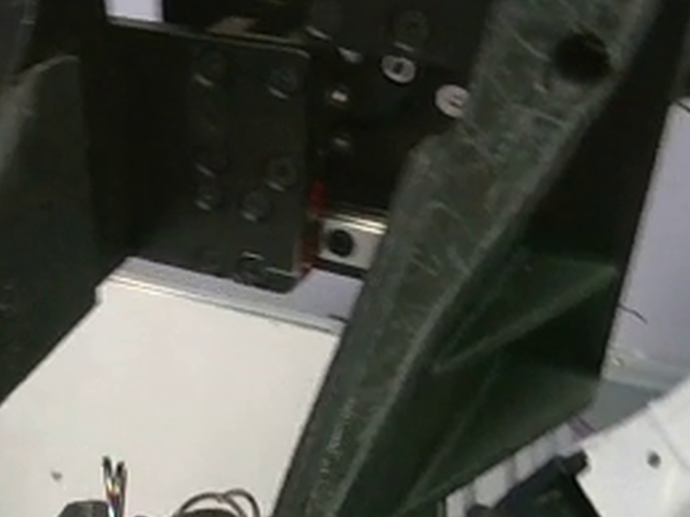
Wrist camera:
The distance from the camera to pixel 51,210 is one hundred eighty-one millimetres.
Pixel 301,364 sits seven hundred seventy-six millimetres from the camera.
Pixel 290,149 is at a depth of one hundred ninety-one millimetres.
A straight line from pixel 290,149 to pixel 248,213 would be seventeen millimetres long.
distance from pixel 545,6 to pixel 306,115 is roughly sixty-one millimetres
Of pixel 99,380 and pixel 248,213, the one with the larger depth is pixel 99,380.
